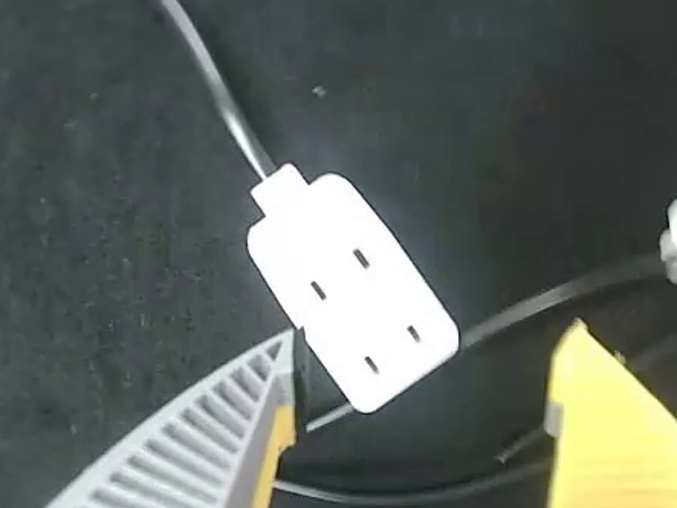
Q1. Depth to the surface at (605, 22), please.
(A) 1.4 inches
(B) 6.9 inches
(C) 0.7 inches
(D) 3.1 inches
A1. (B) 6.9 inches

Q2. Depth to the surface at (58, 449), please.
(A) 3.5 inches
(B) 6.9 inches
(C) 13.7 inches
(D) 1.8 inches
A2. (B) 6.9 inches

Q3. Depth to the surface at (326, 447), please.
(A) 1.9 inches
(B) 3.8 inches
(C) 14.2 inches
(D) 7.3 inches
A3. (D) 7.3 inches

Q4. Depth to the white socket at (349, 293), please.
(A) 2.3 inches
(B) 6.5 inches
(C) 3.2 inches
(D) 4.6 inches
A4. (B) 6.5 inches

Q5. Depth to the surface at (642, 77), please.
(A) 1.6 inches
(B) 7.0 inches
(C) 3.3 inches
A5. (B) 7.0 inches

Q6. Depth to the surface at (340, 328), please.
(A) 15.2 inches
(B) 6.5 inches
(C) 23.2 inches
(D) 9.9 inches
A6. (B) 6.5 inches

